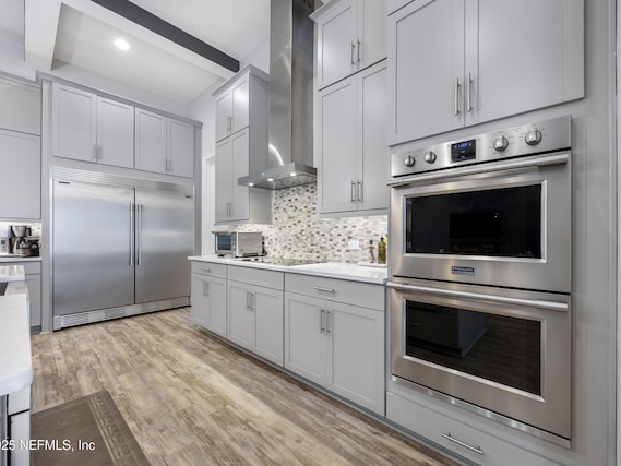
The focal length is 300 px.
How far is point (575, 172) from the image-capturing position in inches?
46.0

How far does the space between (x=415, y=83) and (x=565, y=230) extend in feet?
3.46

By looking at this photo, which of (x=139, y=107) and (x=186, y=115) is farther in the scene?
(x=186, y=115)

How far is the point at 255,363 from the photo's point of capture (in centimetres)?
279

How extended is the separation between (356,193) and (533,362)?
57.5 inches

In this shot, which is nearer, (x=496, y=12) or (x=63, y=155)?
(x=496, y=12)

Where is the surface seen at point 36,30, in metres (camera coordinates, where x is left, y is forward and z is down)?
(2.78, 3.25, -2.07)

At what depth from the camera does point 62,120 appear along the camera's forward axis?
3907mm

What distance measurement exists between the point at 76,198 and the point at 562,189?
4.88 metres

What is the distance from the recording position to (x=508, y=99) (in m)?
1.33

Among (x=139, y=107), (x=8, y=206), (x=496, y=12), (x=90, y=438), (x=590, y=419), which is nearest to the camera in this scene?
(x=590, y=419)

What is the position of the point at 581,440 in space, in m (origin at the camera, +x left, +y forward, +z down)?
(-1.07, 1.15, 0.82)

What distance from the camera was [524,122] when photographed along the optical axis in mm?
1294

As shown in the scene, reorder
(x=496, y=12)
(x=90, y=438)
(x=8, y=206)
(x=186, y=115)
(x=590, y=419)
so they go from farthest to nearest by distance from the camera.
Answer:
(x=186, y=115), (x=8, y=206), (x=90, y=438), (x=496, y=12), (x=590, y=419)

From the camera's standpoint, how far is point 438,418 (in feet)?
5.12

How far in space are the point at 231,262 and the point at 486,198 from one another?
2378 mm

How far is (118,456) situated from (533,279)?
222 cm

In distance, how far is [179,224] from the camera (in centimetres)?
488

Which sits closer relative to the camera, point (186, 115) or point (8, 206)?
point (8, 206)

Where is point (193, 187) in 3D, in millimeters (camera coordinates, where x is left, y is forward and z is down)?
(1902, 5107, -751)

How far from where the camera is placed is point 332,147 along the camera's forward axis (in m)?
2.45

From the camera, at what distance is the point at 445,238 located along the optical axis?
155 cm

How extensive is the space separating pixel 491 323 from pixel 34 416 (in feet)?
8.97
